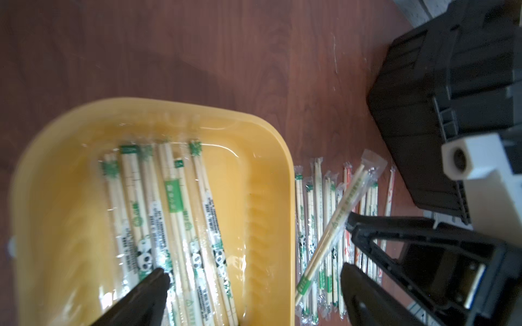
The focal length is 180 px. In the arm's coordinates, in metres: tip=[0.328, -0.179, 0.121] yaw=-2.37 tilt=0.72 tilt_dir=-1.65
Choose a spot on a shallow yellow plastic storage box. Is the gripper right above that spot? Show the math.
Shallow yellow plastic storage box: at (262, 211)
Going straight down, the gripper lands at: (200, 217)
Gap right in the picture: about 0.058 m
Gap up in the picture: about 0.002 m
Picture right, in the arm's axes = (cos(yaw), sin(yaw)) = (cos(-2.37), sin(-2.37)) = (-0.717, -0.697)
Picture up, in the arm's axes = (-sin(yaw), cos(yaw)) = (0.697, -0.717)
Move = gap right * picture right + gap up * picture up = 0.058 * (-0.717, -0.697) + 0.002 * (0.697, -0.717) = (-0.040, -0.042) m
Target = tip + move = (0.328, -0.179) + (-0.040, -0.042) = (0.288, -0.221) m
Length of the move = sqrt((-0.040)^2 + (-0.042)^2) = 0.058 m
Lined up (within 0.02 m)? 0.058 >= 0.02, so no
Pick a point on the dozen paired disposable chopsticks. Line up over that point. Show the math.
Dozen paired disposable chopsticks: at (174, 203)
Going straight down, the gripper lands at: (200, 217)
Gap right in the picture: about -0.023 m
Gap up in the picture: about 0.017 m
Picture right, in the arm's axes = (cos(yaw), sin(yaw)) = (cos(-2.37), sin(-2.37)) = (-0.717, -0.697)
Picture up, in the arm's axes = (-sin(yaw), cos(yaw)) = (0.697, -0.717)
Move = gap right * picture right + gap up * picture up = -0.023 * (-0.717, -0.697) + 0.017 * (0.697, -0.717) = (0.028, 0.004) m
Target = tip + move = (0.328, -0.179) + (0.028, 0.004) = (0.356, -0.175) m
Length of the move = sqrt(0.028^2 + 0.004^2) = 0.028 m
Lined up before the move (within 0.02 m)? 0.028 >= 0.02, so no
